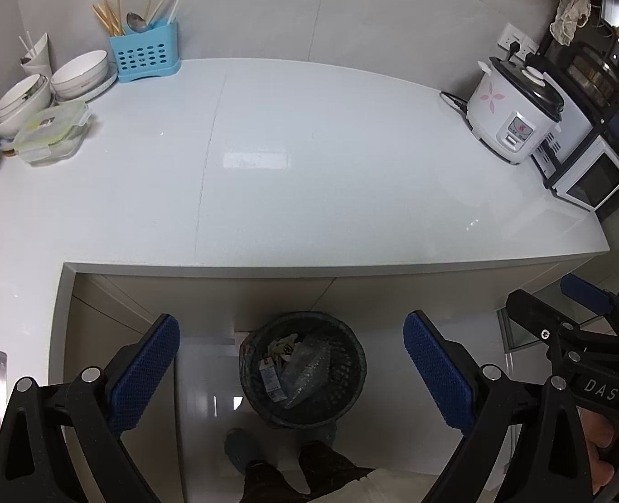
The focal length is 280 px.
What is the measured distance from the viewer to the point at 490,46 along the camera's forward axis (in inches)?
19.90

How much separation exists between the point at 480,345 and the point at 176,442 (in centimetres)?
151.8

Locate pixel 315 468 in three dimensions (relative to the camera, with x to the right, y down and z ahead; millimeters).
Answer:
(30, 650, 652)

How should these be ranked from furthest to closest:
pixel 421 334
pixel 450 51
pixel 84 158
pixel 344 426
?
1. pixel 344 426
2. pixel 450 51
3. pixel 84 158
4. pixel 421 334

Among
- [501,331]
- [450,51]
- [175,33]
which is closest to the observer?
[175,33]

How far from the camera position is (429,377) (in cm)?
8.8

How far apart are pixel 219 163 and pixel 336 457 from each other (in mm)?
854

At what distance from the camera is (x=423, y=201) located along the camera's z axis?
44.1 centimetres

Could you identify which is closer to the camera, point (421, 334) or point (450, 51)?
point (421, 334)

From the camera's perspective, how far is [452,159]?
1.705 feet

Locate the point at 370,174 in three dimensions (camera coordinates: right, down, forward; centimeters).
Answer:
(10.3, -12.6, 44.3)

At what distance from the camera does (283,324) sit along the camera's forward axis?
25.45 inches

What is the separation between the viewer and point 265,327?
61.8cm

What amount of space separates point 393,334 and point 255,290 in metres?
0.908

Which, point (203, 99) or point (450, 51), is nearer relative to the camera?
point (203, 99)

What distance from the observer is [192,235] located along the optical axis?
0.336 m

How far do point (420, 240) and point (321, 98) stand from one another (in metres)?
0.357

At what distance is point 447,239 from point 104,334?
651 millimetres

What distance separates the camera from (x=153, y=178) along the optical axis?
36.3 cm

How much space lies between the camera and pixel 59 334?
0.829ft

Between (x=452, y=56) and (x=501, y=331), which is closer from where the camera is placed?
(x=452, y=56)

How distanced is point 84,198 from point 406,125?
2.074ft

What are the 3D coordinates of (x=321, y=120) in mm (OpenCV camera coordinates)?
(26, -247, 487)
